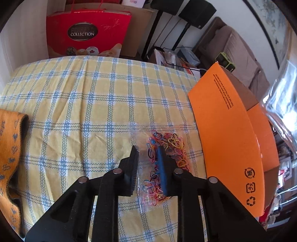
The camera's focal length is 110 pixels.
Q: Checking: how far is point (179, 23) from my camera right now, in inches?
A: Looks like 23.5 inches.
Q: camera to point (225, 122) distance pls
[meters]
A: Depth: 0.133 meters.
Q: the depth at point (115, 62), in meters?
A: Approximately 0.195 meters.
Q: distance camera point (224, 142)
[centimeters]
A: 13.0 centimeters or so.
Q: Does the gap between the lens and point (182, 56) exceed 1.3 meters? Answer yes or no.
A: no
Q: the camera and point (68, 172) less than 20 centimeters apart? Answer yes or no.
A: yes
